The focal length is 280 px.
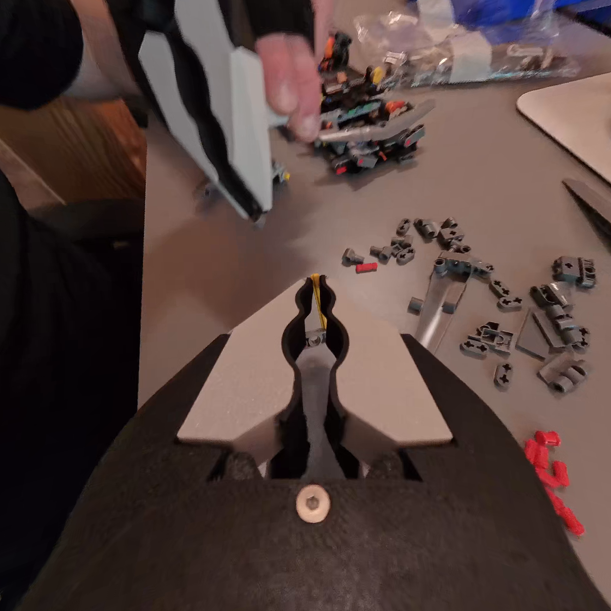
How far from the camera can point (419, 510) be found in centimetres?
4.8

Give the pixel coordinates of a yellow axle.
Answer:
[318,300]

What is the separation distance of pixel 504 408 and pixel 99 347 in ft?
1.094

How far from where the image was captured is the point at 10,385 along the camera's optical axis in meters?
0.212

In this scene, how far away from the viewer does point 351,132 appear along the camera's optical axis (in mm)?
241

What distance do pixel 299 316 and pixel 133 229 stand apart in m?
0.488

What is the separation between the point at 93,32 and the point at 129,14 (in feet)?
0.772

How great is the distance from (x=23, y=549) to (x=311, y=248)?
1.150 ft

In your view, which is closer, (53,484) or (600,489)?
(600,489)

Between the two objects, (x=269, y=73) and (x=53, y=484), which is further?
(x=53, y=484)

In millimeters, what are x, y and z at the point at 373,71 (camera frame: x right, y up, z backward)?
(66, 225, -271)

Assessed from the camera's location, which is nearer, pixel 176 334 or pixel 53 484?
pixel 176 334

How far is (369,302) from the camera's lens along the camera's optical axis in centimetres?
19.7

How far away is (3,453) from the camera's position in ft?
0.686

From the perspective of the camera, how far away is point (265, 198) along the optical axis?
0.150 meters

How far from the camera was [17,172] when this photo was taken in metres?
1.668

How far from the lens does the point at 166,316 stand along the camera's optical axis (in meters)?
0.210

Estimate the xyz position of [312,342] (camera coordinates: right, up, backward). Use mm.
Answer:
(5, -24, -185)
